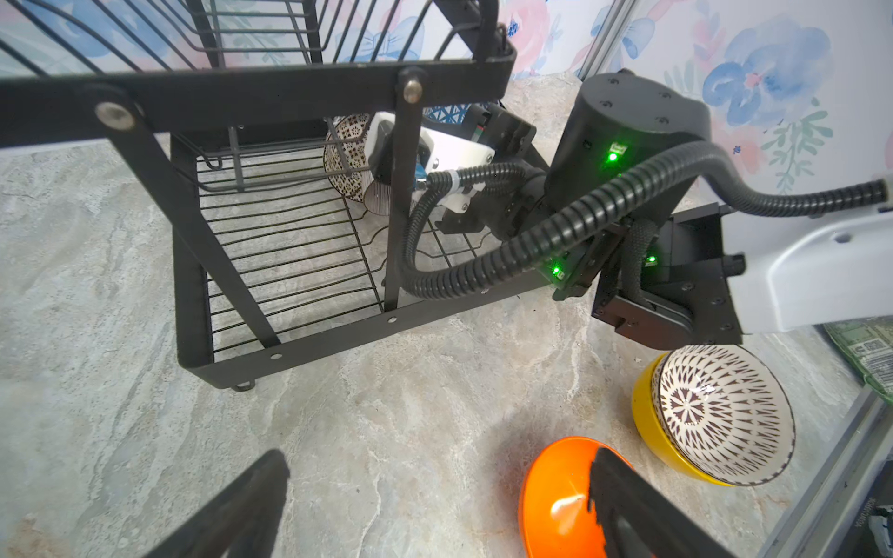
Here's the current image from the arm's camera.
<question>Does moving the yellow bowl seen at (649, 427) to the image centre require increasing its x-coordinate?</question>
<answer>no</answer>
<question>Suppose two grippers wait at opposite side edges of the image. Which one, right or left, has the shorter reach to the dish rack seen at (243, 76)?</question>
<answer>left</answer>
